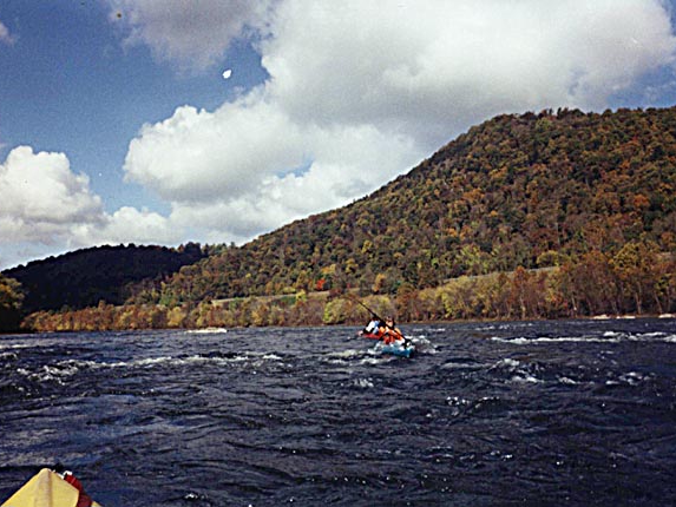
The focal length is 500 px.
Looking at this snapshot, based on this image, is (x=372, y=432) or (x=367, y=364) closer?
(x=372, y=432)

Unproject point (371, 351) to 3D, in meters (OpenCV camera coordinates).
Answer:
(2.10, 6.30, 31.66)

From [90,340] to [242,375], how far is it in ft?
175

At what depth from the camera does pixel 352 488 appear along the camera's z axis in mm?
7834

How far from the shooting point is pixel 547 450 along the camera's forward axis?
9473 mm

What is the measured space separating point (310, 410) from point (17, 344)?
168ft

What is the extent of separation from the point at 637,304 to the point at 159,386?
266ft

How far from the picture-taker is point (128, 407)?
14990mm

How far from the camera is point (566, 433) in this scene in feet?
34.8

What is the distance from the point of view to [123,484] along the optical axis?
8258mm

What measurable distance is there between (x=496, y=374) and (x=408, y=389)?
172 inches

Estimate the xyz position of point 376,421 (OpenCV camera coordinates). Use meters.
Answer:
(0.95, 4.12, 12.16)

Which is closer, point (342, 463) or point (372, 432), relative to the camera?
point (342, 463)

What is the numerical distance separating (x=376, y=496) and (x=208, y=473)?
10.2 feet

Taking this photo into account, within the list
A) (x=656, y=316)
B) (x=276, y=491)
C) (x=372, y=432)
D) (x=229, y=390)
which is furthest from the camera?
(x=656, y=316)

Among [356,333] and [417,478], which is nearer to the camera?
[417,478]

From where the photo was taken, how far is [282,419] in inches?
505

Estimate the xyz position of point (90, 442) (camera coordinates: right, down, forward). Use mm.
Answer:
(-5518, 4224, 11040)

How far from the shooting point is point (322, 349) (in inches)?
1451

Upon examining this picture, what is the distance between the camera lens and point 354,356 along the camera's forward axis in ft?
95.9

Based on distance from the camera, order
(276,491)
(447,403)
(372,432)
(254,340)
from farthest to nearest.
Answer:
(254,340) → (447,403) → (372,432) → (276,491)

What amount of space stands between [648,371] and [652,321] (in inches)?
1997

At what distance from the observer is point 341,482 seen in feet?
26.6
